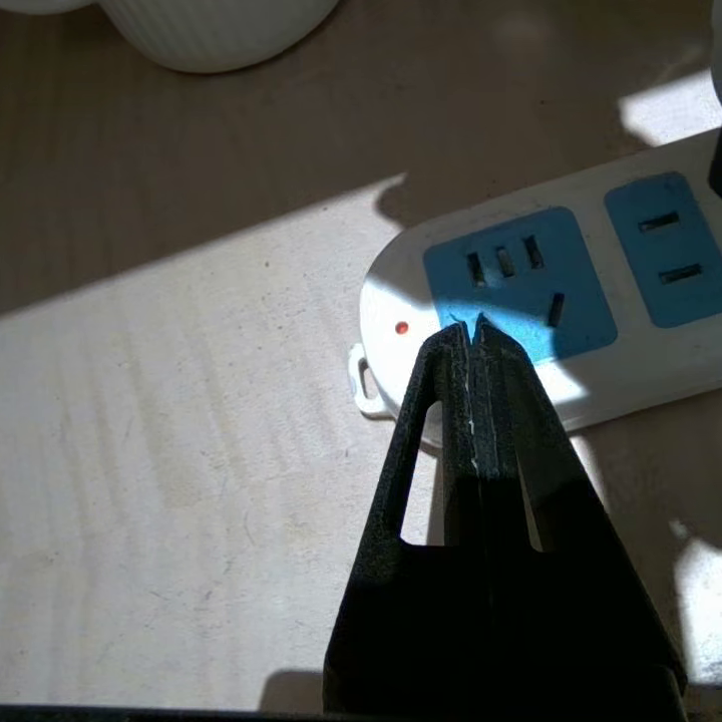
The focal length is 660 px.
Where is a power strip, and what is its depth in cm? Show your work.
Location: (672, 292)
Opposite edges: (653, 148), (719, 387)
Span in pixels = √((719 - 653)² + (387 - 148)²) = 248 px
Actual span ≈ 5.4 cm
Depth = focal length · actual span / span in pixels = 660 · 5.4 / 248 = 14.4 cm
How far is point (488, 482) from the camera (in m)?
0.090
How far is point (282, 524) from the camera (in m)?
0.165
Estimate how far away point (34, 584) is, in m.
0.173
